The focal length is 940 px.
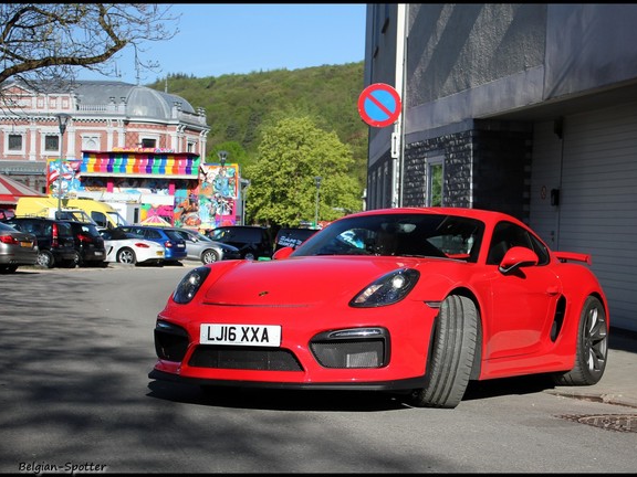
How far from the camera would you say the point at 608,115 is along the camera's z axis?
1420cm

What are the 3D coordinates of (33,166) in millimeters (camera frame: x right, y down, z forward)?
(-23317, -5932, 77558)

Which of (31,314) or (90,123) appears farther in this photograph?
(90,123)

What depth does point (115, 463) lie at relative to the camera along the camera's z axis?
14.9ft

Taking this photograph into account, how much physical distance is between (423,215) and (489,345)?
128 centimetres

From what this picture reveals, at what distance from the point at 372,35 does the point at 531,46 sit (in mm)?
22767

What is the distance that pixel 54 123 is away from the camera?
77.3 m

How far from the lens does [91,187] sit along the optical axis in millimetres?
67841

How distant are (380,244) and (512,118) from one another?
10.2 meters

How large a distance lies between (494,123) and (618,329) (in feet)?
15.9

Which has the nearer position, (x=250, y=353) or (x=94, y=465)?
(x=94, y=465)

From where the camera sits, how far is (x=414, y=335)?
228 inches

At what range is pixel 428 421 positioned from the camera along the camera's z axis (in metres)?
5.85

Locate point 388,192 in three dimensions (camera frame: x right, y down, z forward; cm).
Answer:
(200, -131, 2684)

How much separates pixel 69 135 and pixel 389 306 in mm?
74632

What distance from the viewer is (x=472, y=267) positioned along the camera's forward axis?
6.59m

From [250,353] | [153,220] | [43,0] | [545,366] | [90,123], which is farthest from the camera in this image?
[90,123]

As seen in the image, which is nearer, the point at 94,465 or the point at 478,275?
the point at 94,465

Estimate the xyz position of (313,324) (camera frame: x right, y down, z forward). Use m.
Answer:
(-0.03, 0.52, 5.68)

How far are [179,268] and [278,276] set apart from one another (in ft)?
91.2

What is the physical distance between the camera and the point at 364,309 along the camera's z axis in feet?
19.0

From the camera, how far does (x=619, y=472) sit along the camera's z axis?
470cm

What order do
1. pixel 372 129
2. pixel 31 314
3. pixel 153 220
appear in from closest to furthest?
pixel 31 314, pixel 372 129, pixel 153 220
